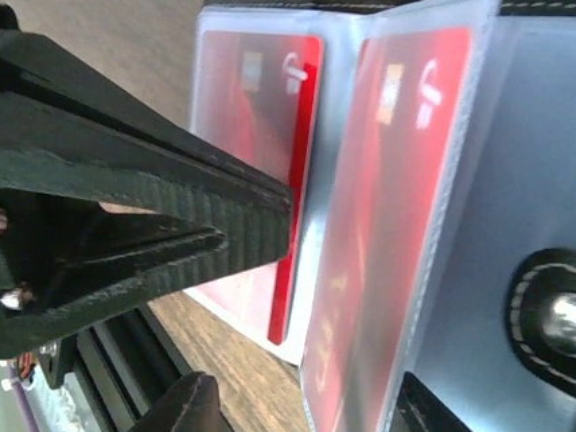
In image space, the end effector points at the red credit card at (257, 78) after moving up.
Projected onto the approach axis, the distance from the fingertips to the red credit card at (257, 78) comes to 7.7 cm.
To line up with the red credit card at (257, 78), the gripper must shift left.
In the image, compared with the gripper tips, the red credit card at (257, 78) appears higher.
